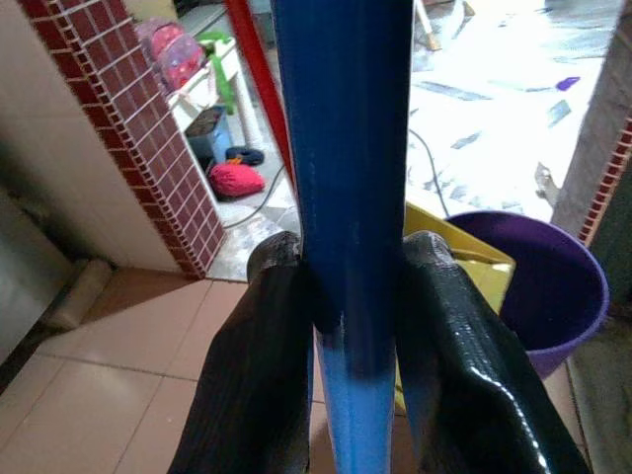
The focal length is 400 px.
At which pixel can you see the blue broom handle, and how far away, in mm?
(346, 148), 64 mm

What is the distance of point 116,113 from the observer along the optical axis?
2.630ft

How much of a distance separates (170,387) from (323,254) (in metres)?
0.963

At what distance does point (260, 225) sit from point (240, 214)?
0.096 metres

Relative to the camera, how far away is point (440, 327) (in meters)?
0.066

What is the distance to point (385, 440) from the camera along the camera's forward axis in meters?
0.118

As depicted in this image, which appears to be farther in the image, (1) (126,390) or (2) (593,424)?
(1) (126,390)

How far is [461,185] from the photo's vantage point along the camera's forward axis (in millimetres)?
1224

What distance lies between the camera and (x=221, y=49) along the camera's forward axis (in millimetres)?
1266

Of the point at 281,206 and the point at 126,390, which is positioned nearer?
the point at 126,390

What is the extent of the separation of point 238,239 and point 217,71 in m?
0.514

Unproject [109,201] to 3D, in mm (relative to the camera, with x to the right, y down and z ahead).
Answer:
(-522, -75, 1021)

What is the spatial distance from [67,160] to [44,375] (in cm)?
53.5

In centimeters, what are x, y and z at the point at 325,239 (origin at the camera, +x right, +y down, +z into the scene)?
(0.2, 0.1, 7.5)

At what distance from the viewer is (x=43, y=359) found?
1030 mm

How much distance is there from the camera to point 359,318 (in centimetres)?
8.4

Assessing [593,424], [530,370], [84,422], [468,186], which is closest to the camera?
[530,370]

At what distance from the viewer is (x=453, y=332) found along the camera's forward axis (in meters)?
0.064
